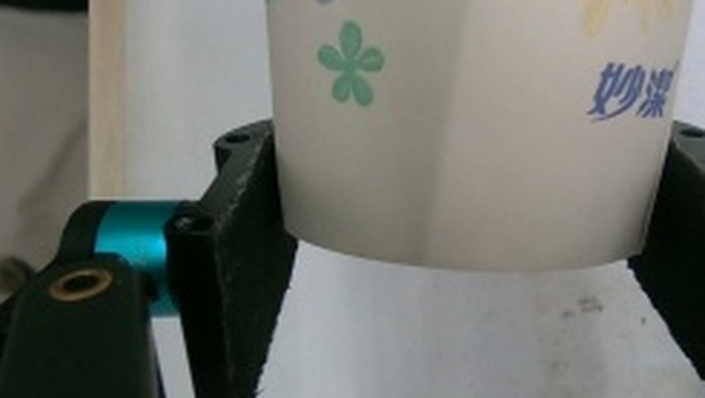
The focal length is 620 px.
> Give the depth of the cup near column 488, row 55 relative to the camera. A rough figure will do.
6 cm
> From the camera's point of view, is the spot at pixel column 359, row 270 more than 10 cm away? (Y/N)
Y
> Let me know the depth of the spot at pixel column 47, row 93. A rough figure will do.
37 cm
